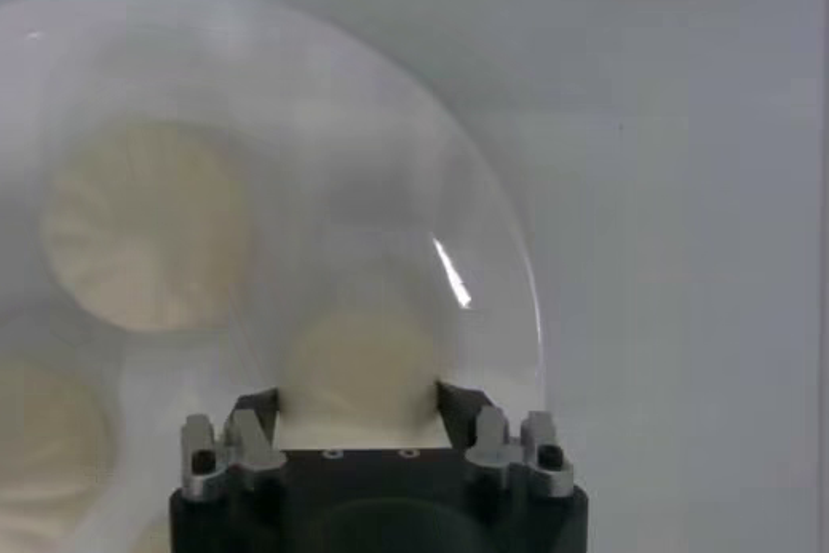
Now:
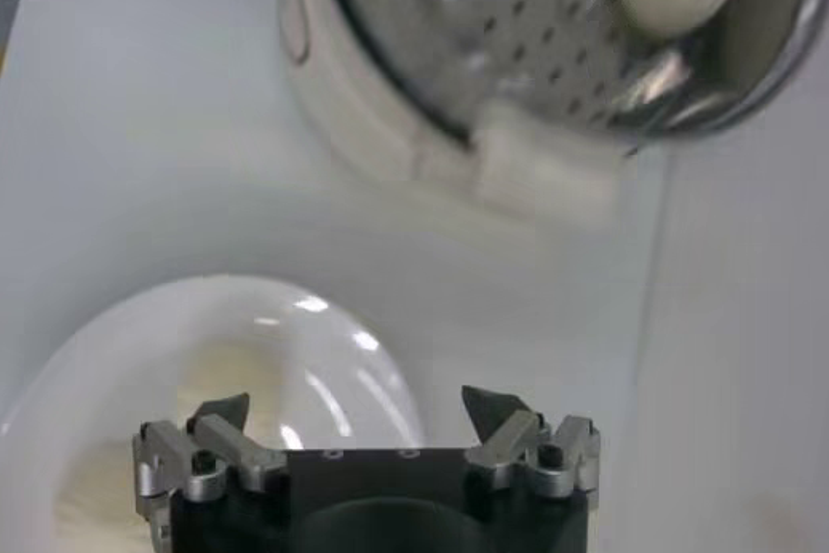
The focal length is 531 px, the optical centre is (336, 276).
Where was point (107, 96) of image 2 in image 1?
out of view
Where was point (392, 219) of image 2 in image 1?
out of view
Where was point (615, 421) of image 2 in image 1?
[809, 172]
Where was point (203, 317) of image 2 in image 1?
[72, 96]
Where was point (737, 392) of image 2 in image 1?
out of view
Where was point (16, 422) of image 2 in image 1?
out of view
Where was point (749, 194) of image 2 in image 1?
out of view
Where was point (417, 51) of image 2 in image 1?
out of view
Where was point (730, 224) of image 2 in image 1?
out of view
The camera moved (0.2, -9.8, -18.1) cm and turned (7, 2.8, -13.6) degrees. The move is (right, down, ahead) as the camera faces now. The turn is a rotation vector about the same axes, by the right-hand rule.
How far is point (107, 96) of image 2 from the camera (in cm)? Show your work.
In image 1: out of view, so can't triangulate
Depth ≈ 38.4 cm
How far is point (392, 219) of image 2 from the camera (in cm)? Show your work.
In image 1: out of view, so can't triangulate
Depth ≈ 44.9 cm
